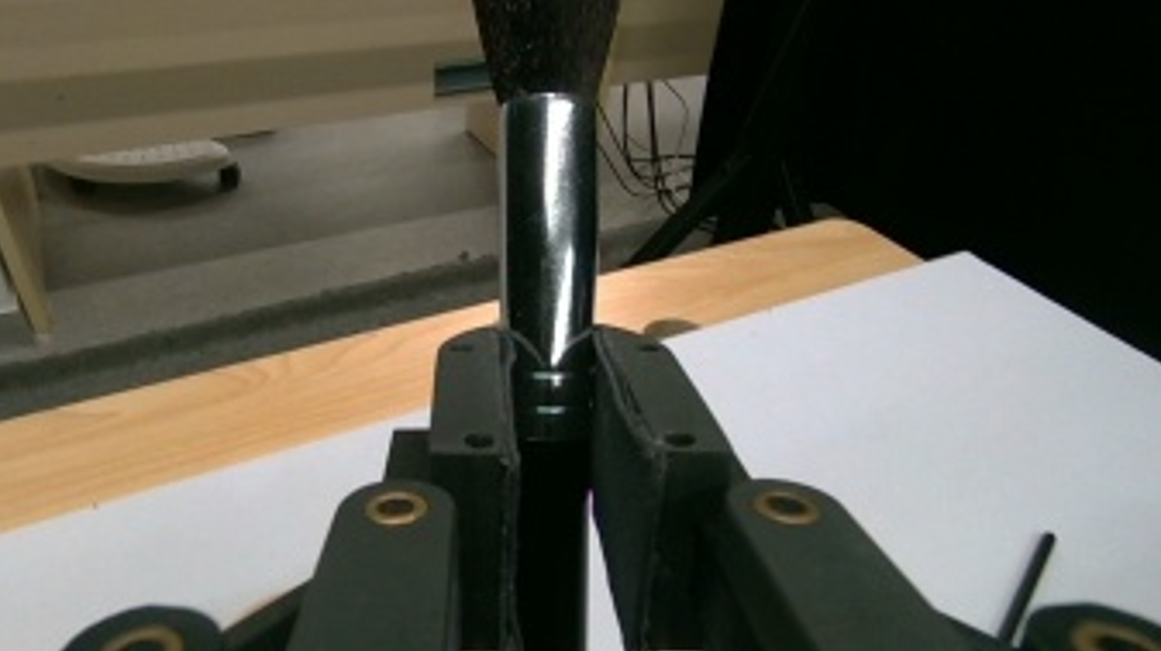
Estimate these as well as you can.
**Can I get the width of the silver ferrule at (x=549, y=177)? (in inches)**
0.4 in

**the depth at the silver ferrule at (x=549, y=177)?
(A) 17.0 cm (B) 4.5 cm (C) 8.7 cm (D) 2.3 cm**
C

